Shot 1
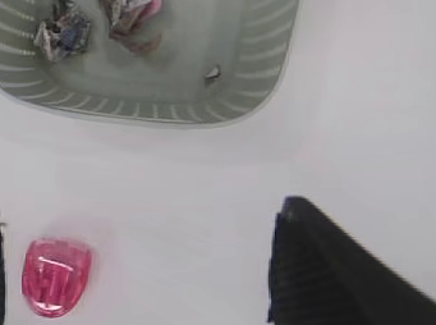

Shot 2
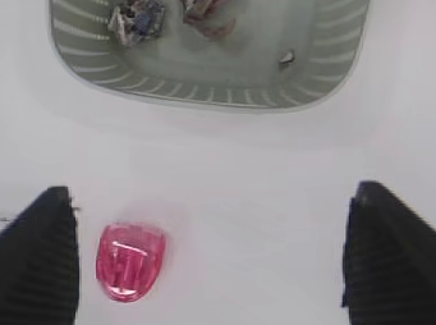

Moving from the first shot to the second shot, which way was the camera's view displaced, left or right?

left

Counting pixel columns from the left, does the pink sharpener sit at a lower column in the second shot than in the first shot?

no

